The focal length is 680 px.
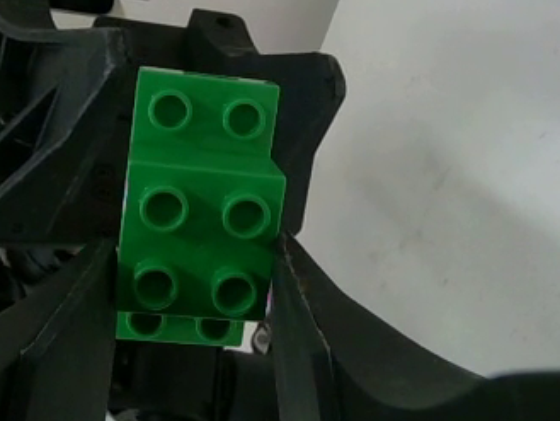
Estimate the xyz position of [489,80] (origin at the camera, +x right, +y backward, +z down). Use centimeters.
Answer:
(12.2, -40.3, -7.7)

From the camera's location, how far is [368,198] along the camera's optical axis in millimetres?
505

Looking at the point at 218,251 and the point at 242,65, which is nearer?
the point at 218,251

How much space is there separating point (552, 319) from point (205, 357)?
0.231m

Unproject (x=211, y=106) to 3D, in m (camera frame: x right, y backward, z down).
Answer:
(-0.015, -0.147, -0.023)

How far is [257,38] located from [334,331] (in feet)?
2.158

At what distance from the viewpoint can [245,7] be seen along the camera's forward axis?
700 mm

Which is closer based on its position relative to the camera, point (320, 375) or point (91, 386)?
point (320, 375)

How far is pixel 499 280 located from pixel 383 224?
128 millimetres

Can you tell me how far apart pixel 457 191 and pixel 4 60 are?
27.9cm

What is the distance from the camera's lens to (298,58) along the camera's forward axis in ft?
0.561

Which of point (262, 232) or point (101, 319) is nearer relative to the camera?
point (101, 319)

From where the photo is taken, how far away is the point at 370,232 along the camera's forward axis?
491mm

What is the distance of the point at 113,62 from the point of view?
141 millimetres

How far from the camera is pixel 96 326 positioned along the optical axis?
0.114 meters

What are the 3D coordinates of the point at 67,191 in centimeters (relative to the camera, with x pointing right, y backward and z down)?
(-5.7, -17.8, -0.5)

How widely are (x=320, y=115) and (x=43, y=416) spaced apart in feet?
0.352

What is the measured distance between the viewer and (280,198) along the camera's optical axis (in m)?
0.140

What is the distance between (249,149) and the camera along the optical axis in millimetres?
148

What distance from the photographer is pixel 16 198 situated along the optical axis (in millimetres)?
176

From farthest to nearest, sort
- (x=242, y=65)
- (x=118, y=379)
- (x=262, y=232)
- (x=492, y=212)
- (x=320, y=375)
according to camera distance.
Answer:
(x=118, y=379)
(x=492, y=212)
(x=242, y=65)
(x=262, y=232)
(x=320, y=375)

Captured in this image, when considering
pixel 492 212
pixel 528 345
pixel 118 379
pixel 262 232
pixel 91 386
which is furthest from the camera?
pixel 118 379

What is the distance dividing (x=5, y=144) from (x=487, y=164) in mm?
278
